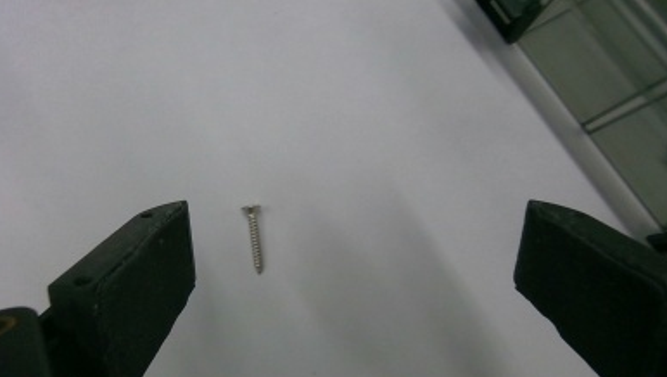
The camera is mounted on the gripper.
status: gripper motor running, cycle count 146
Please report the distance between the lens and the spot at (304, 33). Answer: 0.157 m
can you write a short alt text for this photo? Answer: a small metal screw lies on a pale surface between two open gripper fingers.
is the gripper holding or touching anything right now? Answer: no, nothing in its grip
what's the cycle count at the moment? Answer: the cycle count is 146.
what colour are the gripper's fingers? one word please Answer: black
